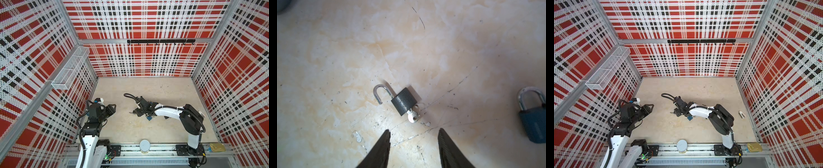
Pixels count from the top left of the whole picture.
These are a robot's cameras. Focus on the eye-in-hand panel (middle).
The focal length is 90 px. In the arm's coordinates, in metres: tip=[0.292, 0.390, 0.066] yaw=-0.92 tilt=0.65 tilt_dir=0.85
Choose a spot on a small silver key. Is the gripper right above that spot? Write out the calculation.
Small silver key: pixel (413, 116)
Where the gripper would land: (417, 122)
Gap right in the picture ≈ -0.006 m
Gap up in the picture ≈ 0.010 m
Picture right, in the arm's axes = (cos(yaw), sin(yaw)) = (cos(-0.92), sin(-0.92)) = (0.606, -0.796)
Picture up, in the arm's axes = (-sin(yaw), cos(yaw)) = (0.796, 0.606)
Move = gap right × picture right + gap up × picture up = -0.006 × (0.606, -0.796) + 0.010 × (0.796, 0.606) = (0.004, 0.011) m
New position = tip + move = (0.292, 0.390) + (0.004, 0.011) = (0.296, 0.401) m
Distance to move = √(0.004² + 0.011²) = 0.012 m
Lined up (within 0.02 m)? 0.012 < 0.02, so yes
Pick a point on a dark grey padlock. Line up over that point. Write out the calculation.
Dark grey padlock: pixel (403, 102)
Where the gripper would land: (417, 122)
Gap right in the picture ≈ -0.019 m
Gap up in the picture ≈ 0.030 m
Picture right, in the arm's axes = (cos(yaw), sin(yaw)) = (cos(-0.92), sin(-0.92)) = (0.606, -0.796)
Picture up, in the arm's axes = (-sin(yaw), cos(yaw)) = (0.796, 0.606)
Move = gap right × picture right + gap up × picture up = -0.019 × (0.606, -0.796) + 0.030 × (0.796, 0.606) = (0.012, 0.033) m
New position = tip + move = (0.292, 0.390) + (0.012, 0.033) = (0.304, 0.423) m
Distance to move = √(0.012² + 0.033²) = 0.035 m
Lined up before moving (within 0.02 m)? 0.035 ≥ 0.02, so no
